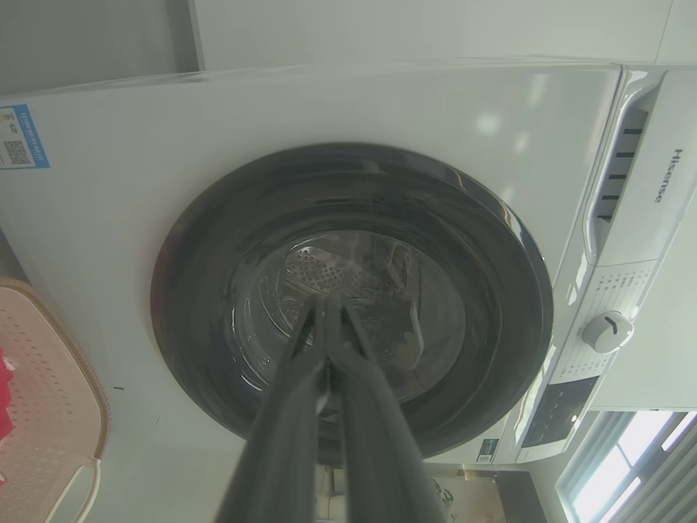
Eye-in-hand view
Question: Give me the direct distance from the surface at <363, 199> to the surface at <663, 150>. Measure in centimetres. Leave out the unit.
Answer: 30.3

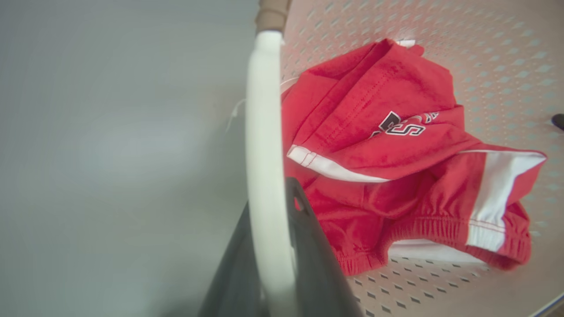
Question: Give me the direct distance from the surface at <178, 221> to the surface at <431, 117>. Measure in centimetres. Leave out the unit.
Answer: 33.5

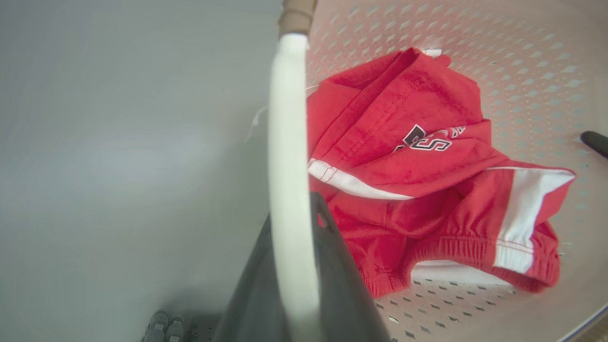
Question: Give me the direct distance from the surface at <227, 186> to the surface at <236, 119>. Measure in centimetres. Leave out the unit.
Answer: 10.6

